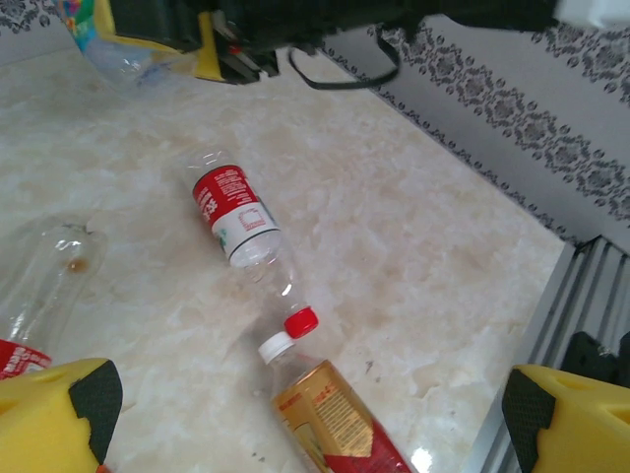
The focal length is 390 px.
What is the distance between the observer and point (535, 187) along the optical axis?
655mm

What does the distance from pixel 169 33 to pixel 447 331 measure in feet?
1.327

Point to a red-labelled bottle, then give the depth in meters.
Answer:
(241,222), 0.382 meters

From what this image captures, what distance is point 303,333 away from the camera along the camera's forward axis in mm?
365

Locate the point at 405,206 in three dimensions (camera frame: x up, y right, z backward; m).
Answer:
(0.047, 0.135, -0.542)

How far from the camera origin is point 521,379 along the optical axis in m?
0.087

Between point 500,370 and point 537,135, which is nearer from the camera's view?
point 500,370

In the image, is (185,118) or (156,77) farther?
(185,118)

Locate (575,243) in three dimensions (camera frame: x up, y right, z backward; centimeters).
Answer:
(-0.7, 46.1, -66.2)

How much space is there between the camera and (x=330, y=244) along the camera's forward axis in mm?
473

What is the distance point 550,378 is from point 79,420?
99 millimetres

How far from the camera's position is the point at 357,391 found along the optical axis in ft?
1.268

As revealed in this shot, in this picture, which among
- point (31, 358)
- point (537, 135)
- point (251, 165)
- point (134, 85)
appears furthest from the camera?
point (537, 135)

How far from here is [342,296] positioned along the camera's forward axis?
0.439m

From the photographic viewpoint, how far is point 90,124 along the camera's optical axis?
0.470 metres

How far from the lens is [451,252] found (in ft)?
1.705

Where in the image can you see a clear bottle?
[39,286]

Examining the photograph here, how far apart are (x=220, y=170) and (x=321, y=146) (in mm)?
200

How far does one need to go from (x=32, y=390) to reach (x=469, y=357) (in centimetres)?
45.2
